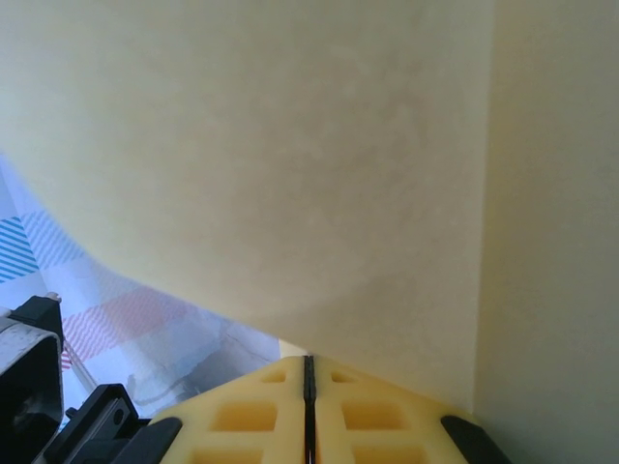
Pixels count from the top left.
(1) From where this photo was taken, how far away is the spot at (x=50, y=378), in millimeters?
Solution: 111 millimeters
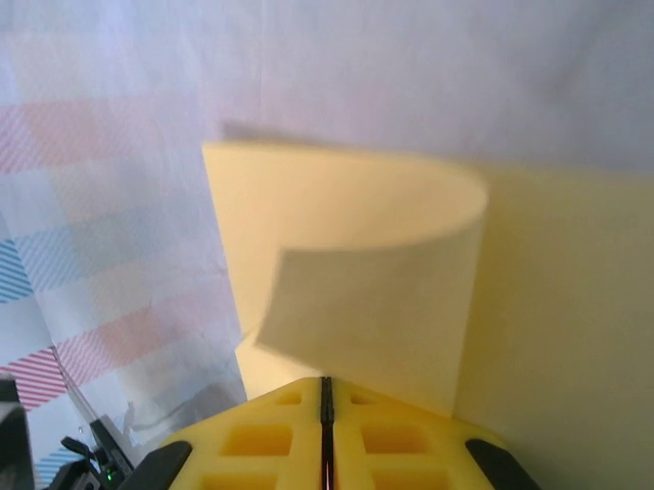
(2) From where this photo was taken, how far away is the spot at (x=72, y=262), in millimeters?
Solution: 276 millimeters
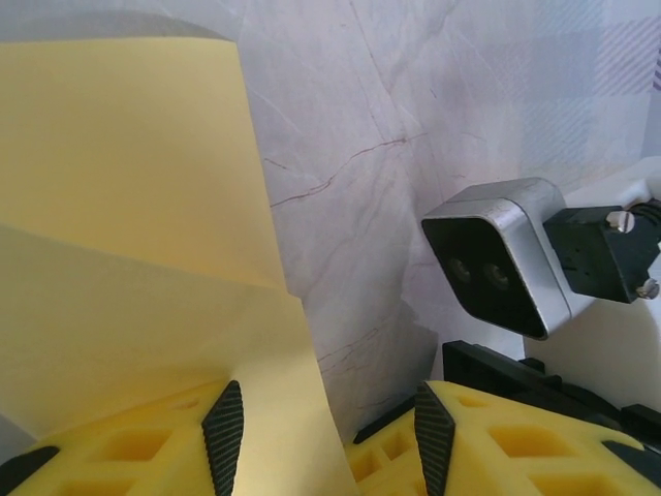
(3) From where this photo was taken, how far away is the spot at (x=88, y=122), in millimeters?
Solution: 67 millimeters
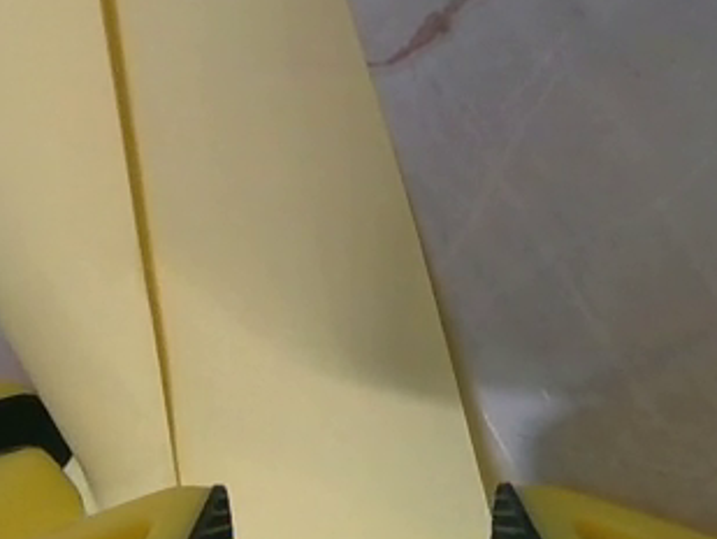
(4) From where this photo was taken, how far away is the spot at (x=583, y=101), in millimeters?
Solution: 70 millimeters
